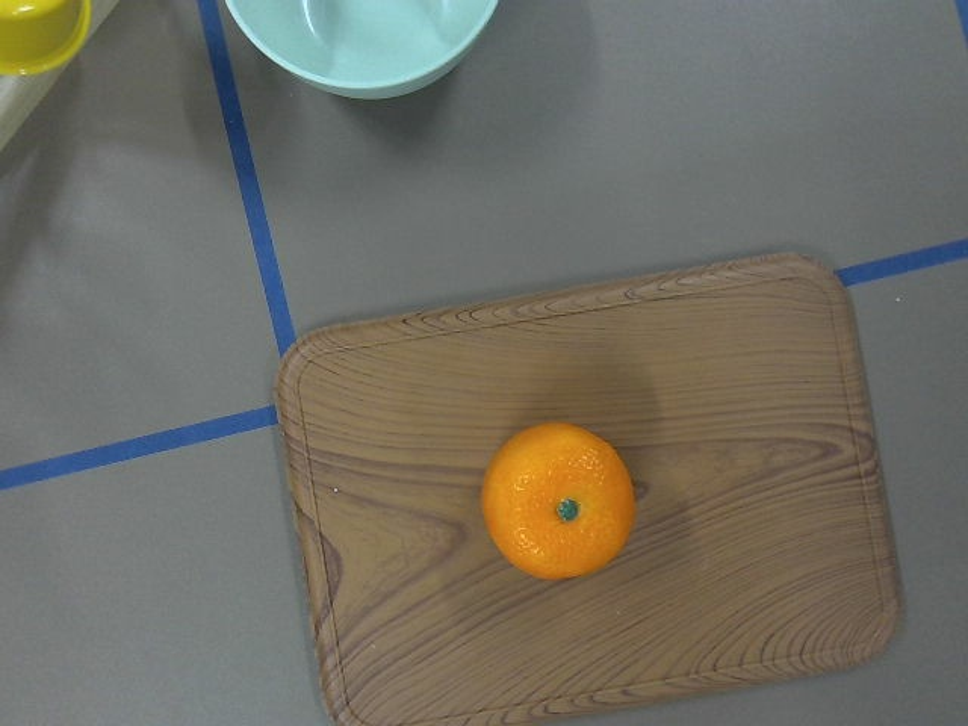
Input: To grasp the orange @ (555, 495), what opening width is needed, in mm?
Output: 67 millimetres or so.
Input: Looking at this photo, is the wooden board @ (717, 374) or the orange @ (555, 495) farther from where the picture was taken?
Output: Farther: the wooden board
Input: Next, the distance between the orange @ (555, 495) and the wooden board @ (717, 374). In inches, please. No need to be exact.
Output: About 5 inches, straight-line.
